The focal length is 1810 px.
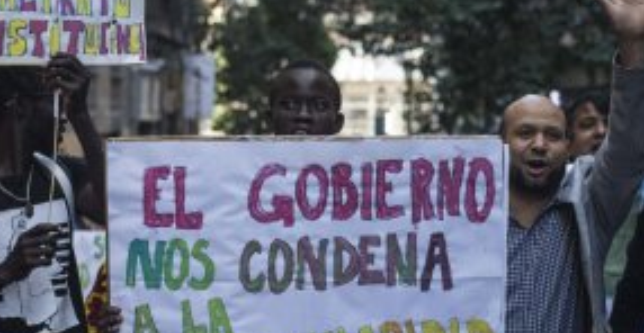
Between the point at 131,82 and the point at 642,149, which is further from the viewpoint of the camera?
the point at 131,82

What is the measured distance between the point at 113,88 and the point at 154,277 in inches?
1070

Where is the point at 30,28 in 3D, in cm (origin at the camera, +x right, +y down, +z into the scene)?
(-89, -42, 565)

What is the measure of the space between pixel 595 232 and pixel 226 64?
109 feet

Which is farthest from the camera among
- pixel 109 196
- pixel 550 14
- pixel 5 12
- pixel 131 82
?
pixel 131 82

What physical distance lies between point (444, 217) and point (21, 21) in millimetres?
1634

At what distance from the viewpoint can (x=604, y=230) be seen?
16.6 feet

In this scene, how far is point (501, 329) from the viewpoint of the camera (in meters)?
4.70

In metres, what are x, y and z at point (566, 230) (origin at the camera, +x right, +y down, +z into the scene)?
(0.67, 0.18, 4.94)

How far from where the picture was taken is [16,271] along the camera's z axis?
16.3 feet

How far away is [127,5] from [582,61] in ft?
46.8

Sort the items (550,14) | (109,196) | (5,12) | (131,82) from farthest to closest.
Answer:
(131,82)
(550,14)
(5,12)
(109,196)

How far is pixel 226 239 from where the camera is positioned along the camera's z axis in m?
4.69

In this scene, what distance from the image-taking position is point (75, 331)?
17.1ft

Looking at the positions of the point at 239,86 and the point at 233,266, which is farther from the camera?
the point at 239,86

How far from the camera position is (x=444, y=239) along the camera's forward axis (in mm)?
4720

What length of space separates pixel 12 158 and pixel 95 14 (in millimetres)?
715

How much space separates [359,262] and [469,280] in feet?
0.96

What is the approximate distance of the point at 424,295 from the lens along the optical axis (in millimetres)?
4707

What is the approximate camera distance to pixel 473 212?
4.73m

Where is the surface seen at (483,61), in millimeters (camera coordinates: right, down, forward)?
(1765, -1149, 19874)

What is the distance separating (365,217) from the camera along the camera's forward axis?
4.71m

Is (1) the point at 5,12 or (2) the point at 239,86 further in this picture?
(2) the point at 239,86
